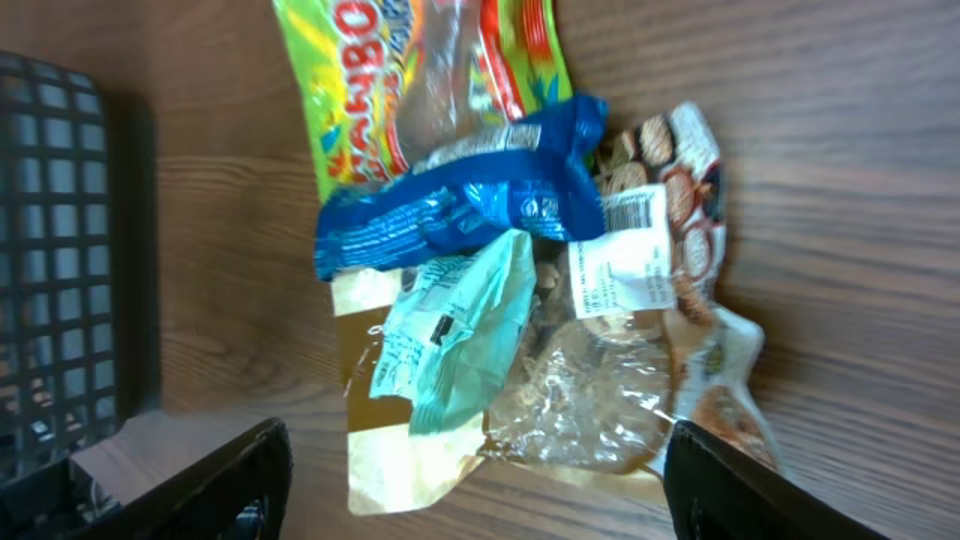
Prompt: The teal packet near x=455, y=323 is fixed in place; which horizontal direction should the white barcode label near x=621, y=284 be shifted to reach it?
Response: left

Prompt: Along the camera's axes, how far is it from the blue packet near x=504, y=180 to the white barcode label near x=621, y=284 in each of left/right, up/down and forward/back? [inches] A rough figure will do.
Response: right by 2, then down by 2, then forward by 0

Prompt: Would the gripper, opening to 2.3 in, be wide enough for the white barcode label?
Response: Yep.

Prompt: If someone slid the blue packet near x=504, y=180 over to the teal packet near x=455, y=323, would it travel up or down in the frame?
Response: down

